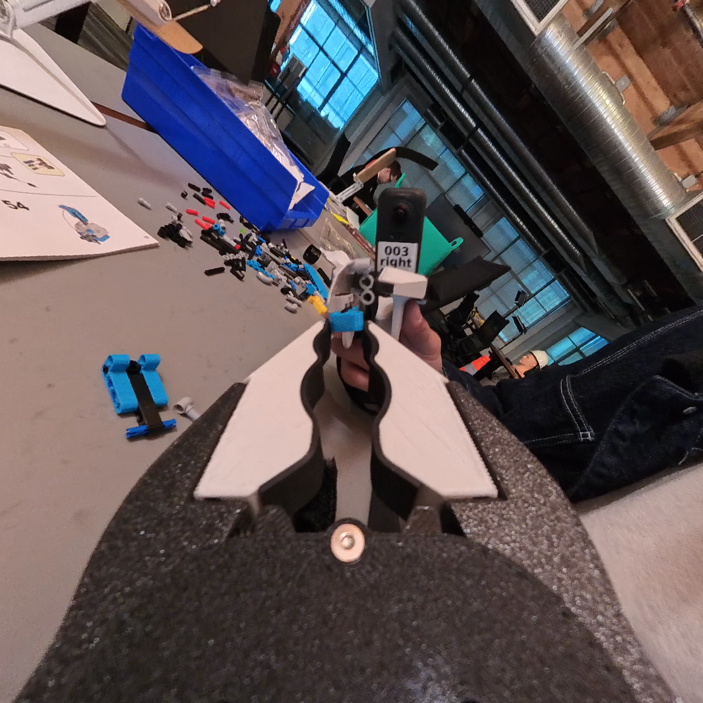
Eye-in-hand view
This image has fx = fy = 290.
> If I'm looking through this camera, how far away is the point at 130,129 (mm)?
Looks like 387 millimeters.
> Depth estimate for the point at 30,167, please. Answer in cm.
That's 22.1 centimeters.
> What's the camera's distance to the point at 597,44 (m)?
About 2.849 meters.
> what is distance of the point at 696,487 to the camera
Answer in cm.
Approximately 23.1 centimeters.
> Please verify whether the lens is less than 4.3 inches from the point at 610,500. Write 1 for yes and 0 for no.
0
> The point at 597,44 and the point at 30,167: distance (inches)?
~183.7 inches
